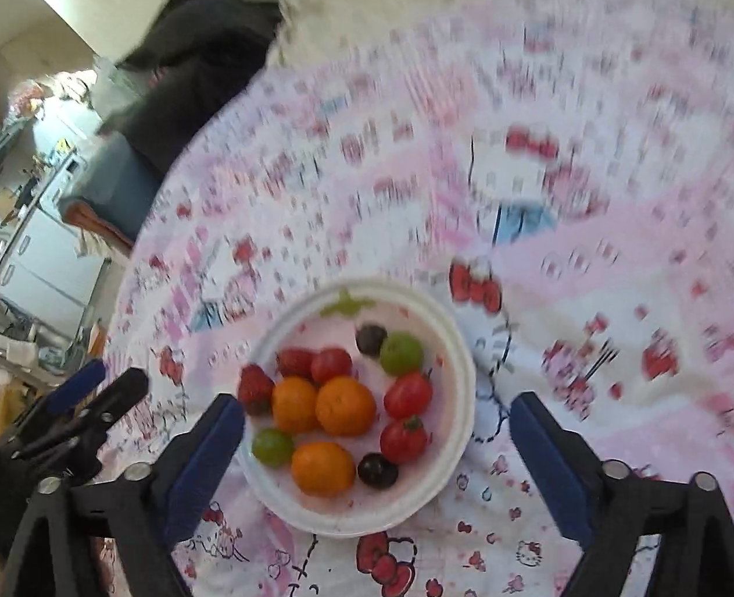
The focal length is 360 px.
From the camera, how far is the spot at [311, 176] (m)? 0.417
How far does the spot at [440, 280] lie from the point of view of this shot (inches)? 10.4
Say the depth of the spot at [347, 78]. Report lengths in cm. 54.0
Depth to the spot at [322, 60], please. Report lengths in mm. 686
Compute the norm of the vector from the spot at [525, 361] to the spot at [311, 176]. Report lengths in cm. 32.6
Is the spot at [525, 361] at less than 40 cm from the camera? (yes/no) yes
